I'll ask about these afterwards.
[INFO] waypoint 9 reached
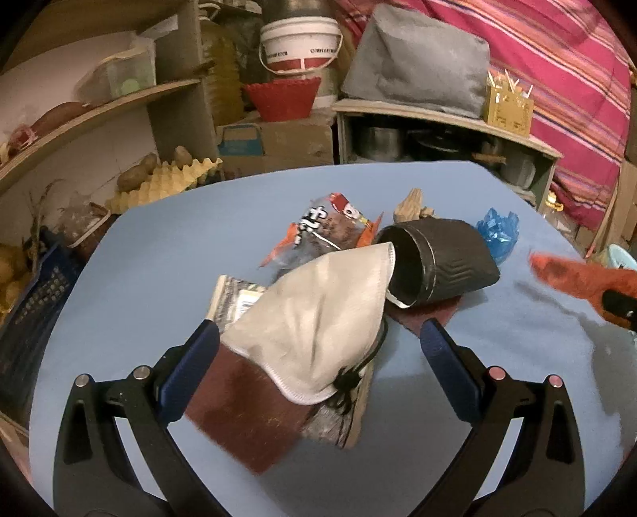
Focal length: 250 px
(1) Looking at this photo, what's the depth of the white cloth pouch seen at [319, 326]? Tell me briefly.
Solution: About 12.7 cm.
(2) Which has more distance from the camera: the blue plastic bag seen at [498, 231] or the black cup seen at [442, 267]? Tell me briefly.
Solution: The blue plastic bag, by depth.
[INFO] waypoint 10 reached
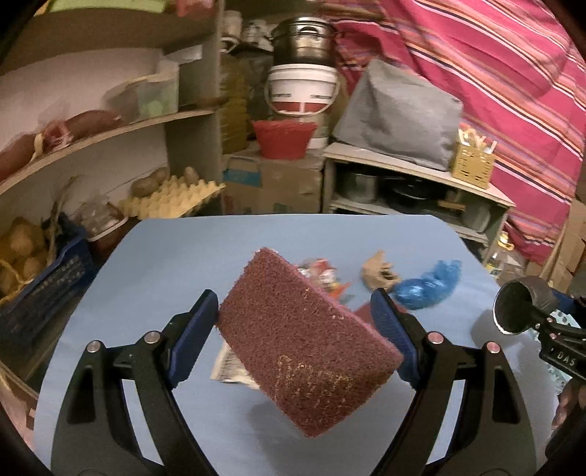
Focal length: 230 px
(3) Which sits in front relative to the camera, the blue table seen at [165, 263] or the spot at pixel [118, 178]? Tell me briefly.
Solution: The blue table seen at [165, 263] is nearer the lens.
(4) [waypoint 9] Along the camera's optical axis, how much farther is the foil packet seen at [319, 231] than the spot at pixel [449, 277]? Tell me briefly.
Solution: By about 3.9 cm.
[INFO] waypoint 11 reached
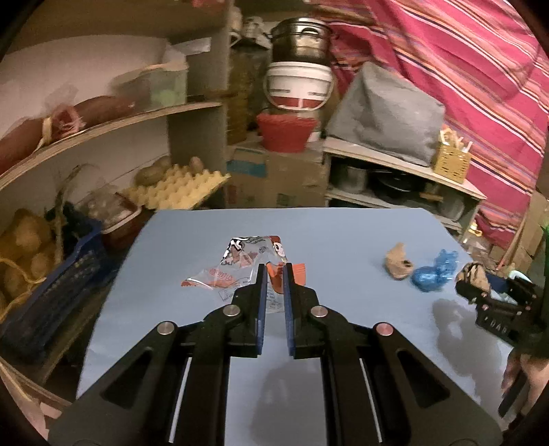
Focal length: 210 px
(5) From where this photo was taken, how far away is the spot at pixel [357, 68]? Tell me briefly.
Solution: Approximately 83.4 cm.
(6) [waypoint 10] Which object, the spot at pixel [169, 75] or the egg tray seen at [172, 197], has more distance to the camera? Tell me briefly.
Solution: The egg tray seen at [172, 197], I'd say.
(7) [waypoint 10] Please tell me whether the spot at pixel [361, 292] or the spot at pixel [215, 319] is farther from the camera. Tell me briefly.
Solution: The spot at pixel [361, 292] is further.
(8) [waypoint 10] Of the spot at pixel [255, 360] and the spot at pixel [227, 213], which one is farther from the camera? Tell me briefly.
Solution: The spot at pixel [227, 213] is farther.
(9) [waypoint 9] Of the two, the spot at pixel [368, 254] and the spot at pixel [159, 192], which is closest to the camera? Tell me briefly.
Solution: The spot at pixel [368, 254] is in front.
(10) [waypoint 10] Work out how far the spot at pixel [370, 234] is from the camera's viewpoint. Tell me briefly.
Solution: 41.2 cm, roughly.
